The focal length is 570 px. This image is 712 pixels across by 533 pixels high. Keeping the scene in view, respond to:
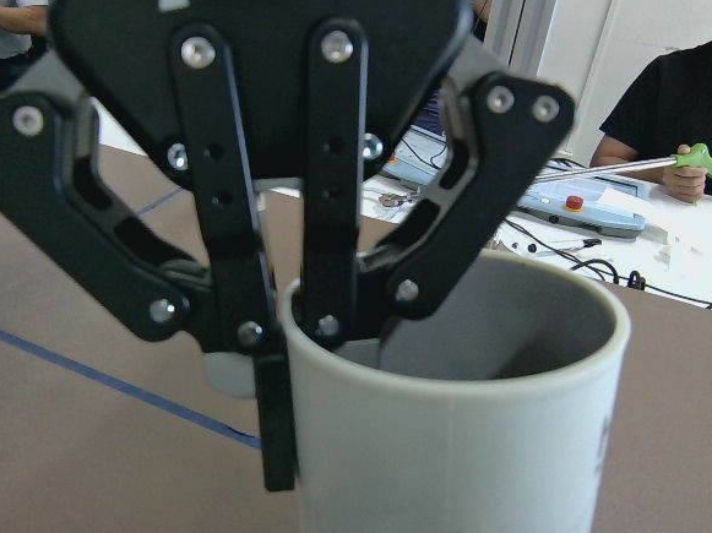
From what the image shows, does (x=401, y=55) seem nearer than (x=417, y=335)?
Yes

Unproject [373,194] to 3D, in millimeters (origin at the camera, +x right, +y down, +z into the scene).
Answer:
(32, -135, 1062)

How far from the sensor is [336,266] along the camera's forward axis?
120mm

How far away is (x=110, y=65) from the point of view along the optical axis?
10.4 cm

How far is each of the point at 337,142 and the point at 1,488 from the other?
0.404 meters

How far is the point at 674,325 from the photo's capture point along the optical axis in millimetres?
627

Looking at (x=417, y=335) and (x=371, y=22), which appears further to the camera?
(x=417, y=335)

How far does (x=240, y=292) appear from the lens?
0.397 ft

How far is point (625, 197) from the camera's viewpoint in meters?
1.083

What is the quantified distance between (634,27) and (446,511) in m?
2.467

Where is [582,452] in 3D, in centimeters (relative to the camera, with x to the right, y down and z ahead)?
(4.7, 3.9, 11.9)

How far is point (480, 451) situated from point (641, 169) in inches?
46.65

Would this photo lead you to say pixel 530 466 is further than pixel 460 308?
No

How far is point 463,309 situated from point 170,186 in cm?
70.1

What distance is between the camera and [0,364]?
1.576 ft

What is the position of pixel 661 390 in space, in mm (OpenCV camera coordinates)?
(288, 117, 536)

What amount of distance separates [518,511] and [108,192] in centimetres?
10.9

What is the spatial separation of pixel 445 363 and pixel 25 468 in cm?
36.1

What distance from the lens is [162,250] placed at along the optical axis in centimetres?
13.0

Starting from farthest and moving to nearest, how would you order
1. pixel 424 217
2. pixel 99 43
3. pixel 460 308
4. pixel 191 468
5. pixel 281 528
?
pixel 191 468 > pixel 281 528 > pixel 460 308 > pixel 424 217 > pixel 99 43

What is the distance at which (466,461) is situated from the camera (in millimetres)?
107

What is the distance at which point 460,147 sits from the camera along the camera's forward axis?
124 millimetres

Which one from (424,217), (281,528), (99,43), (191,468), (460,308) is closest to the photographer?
(99,43)
